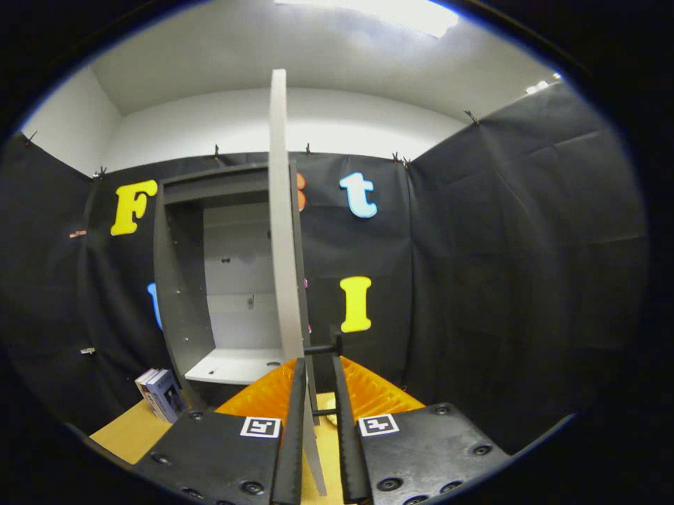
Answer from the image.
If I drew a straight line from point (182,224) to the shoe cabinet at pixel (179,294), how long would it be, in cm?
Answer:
Approx. 24.7 cm
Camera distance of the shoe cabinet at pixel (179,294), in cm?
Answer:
Approx. 52.8 cm
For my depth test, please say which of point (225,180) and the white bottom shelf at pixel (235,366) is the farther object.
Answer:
The white bottom shelf at pixel (235,366)
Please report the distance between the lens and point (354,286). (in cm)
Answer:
Approx. 102.8 cm
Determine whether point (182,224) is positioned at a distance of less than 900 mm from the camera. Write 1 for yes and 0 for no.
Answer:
1
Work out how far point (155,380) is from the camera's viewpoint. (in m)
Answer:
Approx. 0.452 m
